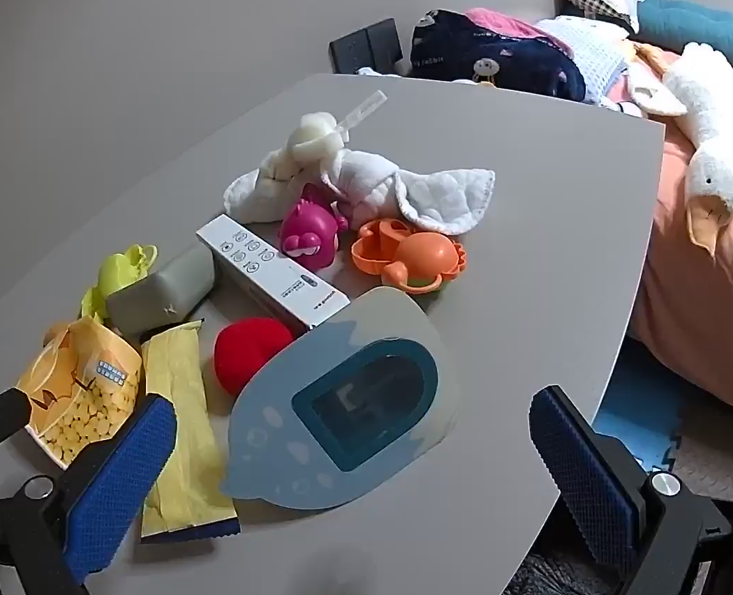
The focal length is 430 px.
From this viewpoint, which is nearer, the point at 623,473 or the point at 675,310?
the point at 623,473

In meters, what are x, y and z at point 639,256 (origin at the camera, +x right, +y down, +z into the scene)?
(0.177, -0.024, 0.236)

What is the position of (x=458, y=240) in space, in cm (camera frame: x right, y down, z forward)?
(6.1, -3.7, 27.6)

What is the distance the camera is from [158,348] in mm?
222

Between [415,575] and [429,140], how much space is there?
0.346 metres

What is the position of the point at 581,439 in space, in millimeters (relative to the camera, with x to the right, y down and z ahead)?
(49, 33, 85)

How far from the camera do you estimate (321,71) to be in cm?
59.4

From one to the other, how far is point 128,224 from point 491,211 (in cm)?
33.9

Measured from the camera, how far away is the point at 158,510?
0.504ft

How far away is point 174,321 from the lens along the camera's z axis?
25.1cm

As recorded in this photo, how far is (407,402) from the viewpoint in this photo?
173mm

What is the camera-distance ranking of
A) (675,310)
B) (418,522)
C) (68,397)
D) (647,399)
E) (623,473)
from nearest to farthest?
1. (623,473)
2. (418,522)
3. (68,397)
4. (675,310)
5. (647,399)

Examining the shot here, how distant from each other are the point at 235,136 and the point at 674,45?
177.3 cm

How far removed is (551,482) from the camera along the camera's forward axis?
0.531 feet

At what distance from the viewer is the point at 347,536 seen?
16.3 centimetres

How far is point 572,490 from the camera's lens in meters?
0.085

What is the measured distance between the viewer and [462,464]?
17.7 cm

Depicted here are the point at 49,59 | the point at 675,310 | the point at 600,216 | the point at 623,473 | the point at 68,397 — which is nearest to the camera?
the point at 623,473

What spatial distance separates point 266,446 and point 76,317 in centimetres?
24.8

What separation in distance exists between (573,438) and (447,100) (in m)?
0.429

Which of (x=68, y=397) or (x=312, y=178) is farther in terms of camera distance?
(x=312, y=178)

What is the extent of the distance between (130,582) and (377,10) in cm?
80.9

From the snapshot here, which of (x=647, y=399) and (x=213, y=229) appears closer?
(x=213, y=229)
